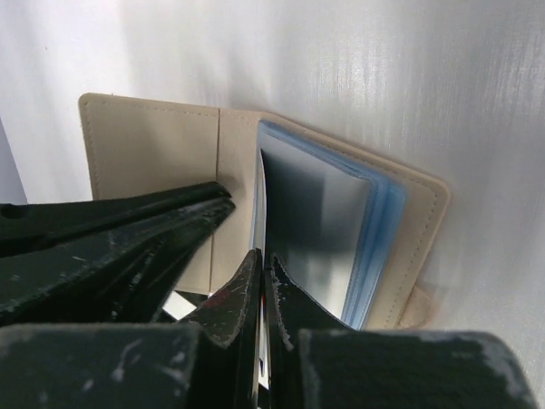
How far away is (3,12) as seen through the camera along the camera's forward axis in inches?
14.64

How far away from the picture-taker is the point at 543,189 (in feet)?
0.305

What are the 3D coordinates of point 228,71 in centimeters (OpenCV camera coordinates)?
(-2.0, -6.1, 16.4)

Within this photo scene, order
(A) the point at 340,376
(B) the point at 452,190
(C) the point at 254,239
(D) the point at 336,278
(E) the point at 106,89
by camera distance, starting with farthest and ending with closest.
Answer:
(E) the point at 106,89
(C) the point at 254,239
(D) the point at 336,278
(B) the point at 452,190
(A) the point at 340,376

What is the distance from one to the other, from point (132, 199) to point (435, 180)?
11.3 centimetres

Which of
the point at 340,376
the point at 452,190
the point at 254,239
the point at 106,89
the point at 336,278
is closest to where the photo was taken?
the point at 340,376

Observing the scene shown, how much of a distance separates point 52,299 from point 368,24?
0.135 m

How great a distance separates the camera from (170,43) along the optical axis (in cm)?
18.9

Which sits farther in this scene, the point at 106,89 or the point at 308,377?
the point at 106,89

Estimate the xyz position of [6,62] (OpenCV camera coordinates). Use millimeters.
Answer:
(-317, -170, 422)

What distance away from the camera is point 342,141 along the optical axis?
13.2cm

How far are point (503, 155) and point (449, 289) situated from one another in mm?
48

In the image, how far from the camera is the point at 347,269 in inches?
5.50

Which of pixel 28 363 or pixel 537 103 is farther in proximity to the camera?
pixel 537 103

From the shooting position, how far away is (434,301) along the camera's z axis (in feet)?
0.408

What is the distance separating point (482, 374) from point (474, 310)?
0.099m

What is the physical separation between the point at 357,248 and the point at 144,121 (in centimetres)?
10.2

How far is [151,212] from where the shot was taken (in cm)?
14.4

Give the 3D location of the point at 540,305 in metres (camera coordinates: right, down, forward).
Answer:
(0.078, 0.029, 0.101)

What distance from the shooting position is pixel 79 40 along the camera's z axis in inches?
10.45

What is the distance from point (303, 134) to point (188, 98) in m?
0.081

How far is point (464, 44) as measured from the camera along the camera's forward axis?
0.315 feet

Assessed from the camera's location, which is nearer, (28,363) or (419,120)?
(28,363)
